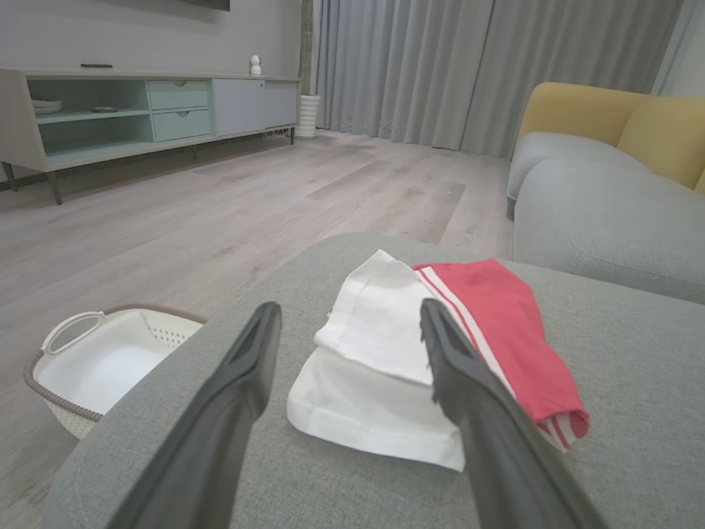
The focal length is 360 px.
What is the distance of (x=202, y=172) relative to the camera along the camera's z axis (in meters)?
2.09

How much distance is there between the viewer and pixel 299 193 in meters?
1.89

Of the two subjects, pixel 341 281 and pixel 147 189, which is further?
pixel 147 189

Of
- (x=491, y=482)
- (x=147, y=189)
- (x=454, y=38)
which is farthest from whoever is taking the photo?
(x=454, y=38)

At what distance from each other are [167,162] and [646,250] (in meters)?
2.35

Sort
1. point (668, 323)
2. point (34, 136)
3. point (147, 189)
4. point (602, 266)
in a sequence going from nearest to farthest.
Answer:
1. point (668, 323)
2. point (602, 266)
3. point (34, 136)
4. point (147, 189)

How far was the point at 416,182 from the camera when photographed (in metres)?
2.36

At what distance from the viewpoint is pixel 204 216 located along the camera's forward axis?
59.66 inches

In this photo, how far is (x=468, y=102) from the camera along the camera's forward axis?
350.4cm

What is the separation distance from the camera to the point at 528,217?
3.713 feet

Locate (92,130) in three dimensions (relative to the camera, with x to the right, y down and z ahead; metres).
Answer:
(-1.265, -0.655, 1.722)

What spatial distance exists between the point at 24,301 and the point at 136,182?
1073 millimetres

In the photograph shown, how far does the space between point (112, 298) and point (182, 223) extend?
53.9 centimetres

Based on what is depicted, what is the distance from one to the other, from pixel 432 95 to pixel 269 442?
3.90 m

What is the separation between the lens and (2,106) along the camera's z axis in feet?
4.33

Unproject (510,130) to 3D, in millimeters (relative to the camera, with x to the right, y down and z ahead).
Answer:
(1510, -1281, 3471)

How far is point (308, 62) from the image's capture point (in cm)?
322.7

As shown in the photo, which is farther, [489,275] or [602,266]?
[602,266]

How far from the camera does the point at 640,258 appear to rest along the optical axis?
0.63m

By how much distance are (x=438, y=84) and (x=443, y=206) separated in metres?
2.16

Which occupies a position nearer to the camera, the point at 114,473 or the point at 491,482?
the point at 491,482

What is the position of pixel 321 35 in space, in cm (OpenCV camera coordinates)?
(-32.3, -236.5, 375.9)

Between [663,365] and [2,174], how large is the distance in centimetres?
227.6
